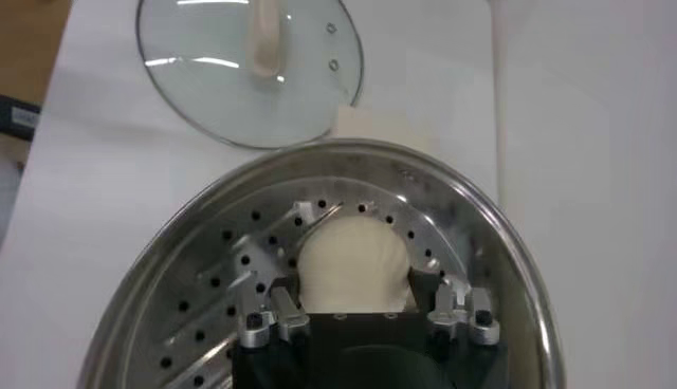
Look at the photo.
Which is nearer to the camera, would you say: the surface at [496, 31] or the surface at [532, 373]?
surface at [532, 373]
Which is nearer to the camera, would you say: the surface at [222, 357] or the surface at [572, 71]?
surface at [222, 357]
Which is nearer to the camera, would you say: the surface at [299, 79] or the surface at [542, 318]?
surface at [542, 318]
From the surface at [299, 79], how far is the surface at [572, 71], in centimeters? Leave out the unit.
37.3
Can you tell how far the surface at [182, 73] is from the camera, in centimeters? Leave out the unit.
41.3
